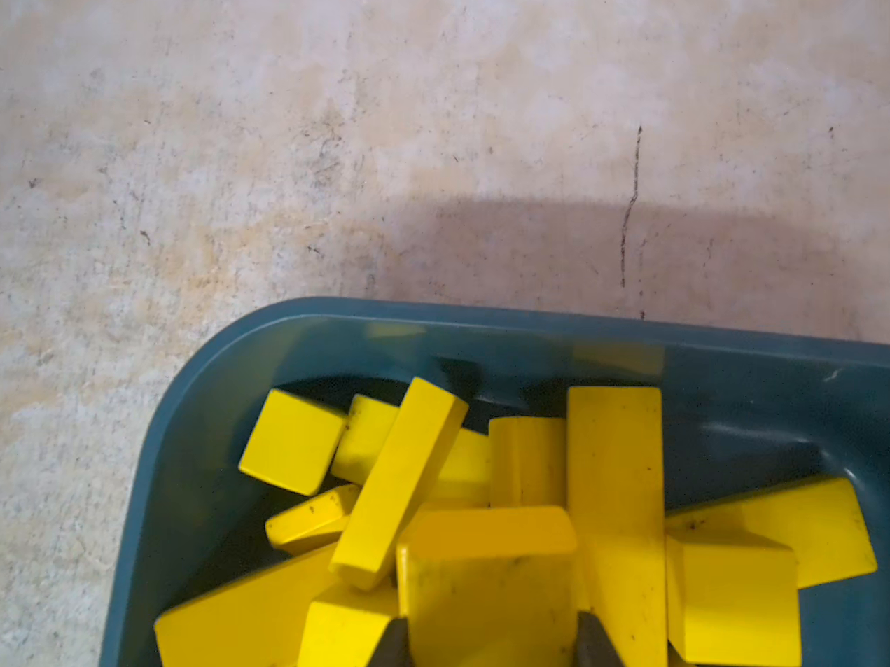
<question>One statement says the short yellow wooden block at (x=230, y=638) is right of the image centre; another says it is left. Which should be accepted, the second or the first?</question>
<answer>The second.</answer>
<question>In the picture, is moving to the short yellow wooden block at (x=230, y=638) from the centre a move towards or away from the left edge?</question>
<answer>Towards.</answer>
